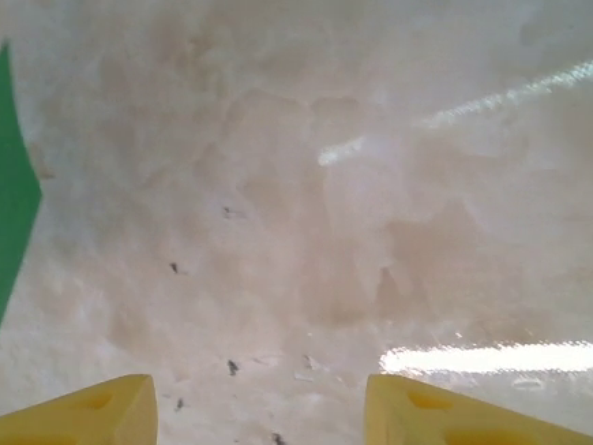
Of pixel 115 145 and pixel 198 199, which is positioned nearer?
pixel 198 199

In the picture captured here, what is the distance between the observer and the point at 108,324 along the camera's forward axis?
31.5cm

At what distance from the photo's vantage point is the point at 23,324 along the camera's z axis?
38.7cm

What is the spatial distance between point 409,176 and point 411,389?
0.103 m

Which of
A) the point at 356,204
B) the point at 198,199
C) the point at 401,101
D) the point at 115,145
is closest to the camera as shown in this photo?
the point at 401,101

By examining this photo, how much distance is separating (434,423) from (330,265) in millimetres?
134

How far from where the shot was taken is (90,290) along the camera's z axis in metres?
0.316

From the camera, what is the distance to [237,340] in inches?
9.85

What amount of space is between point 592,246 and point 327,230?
0.281ft

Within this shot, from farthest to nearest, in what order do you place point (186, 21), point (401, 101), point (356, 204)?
point (186, 21), point (356, 204), point (401, 101)

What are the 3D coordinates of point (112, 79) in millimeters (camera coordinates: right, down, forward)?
(-88, -68, 249)

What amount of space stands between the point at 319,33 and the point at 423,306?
3.93 inches

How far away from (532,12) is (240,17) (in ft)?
0.333

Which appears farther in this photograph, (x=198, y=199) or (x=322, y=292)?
(x=198, y=199)

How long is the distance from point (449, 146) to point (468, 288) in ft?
0.153

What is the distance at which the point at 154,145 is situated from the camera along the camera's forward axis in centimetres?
24.5

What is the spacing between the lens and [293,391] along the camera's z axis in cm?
23.8

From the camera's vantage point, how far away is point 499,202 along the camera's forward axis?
0.539 ft

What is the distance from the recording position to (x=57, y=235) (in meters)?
0.321

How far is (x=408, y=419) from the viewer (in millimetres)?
75

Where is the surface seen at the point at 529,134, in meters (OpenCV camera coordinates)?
(0.065, -0.025, 0.154)

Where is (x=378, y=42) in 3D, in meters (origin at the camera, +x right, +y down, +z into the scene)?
(0.026, -0.057, 0.170)
